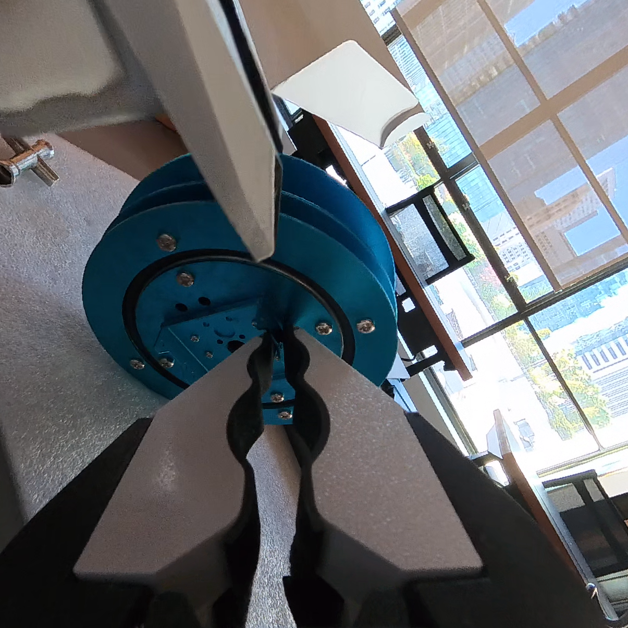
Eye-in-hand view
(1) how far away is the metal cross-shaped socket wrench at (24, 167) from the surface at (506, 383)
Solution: 3.690 m
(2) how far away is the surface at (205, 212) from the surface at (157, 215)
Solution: 0.015 m
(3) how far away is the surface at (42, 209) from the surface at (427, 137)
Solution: 3.816 m
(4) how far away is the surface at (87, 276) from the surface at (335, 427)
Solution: 0.105 m
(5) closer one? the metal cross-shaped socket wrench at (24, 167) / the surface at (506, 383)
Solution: the metal cross-shaped socket wrench at (24, 167)
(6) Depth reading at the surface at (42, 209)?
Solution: 0.195 m
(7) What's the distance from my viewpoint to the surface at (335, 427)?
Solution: 0.089 m
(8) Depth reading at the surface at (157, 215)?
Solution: 0.126 m
